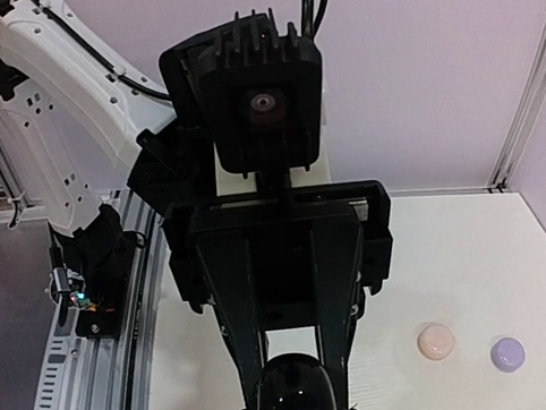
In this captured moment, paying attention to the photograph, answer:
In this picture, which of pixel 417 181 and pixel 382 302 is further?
pixel 417 181

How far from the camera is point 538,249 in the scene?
58.6 centimetres

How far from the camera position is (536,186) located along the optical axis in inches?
25.56

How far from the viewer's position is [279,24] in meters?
0.539

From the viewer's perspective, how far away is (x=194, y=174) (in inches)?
10.21

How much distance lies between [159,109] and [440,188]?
0.679 m

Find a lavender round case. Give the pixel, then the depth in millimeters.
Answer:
(508,352), 433 millimeters

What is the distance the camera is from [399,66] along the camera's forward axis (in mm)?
592

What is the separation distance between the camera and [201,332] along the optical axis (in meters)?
0.502

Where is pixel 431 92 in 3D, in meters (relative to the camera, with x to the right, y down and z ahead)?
(0.277, -0.203, 0.627)

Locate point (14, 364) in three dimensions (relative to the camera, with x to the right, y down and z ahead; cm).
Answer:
(-38.8, 22.7, 45.0)

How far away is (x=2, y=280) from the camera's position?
22.18 inches

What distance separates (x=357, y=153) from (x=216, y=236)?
23.53 inches

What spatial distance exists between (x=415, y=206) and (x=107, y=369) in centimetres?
57.6

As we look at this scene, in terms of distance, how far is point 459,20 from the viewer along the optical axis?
1.755 feet

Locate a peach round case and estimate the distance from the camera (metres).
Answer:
[436,342], 0.460 metres

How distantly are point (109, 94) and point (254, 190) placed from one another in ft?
0.512

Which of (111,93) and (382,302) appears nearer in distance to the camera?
(111,93)

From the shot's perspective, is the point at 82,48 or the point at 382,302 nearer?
the point at 82,48
